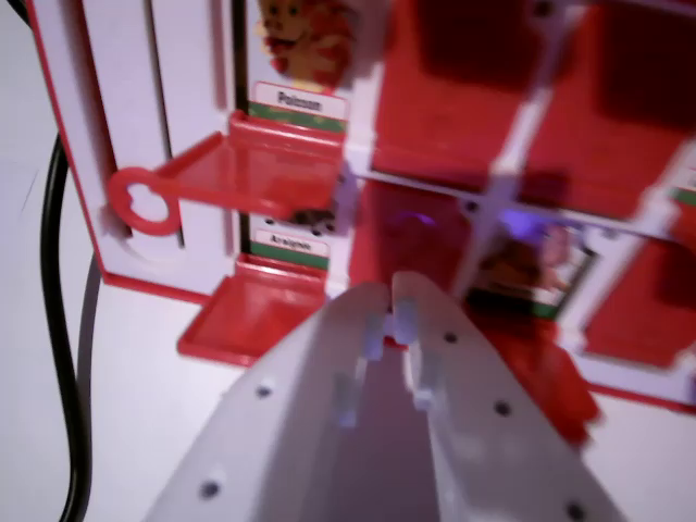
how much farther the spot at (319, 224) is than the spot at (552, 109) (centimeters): 3.0
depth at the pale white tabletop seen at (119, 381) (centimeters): 12.0
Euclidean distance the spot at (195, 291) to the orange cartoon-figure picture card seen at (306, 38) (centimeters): 7.7
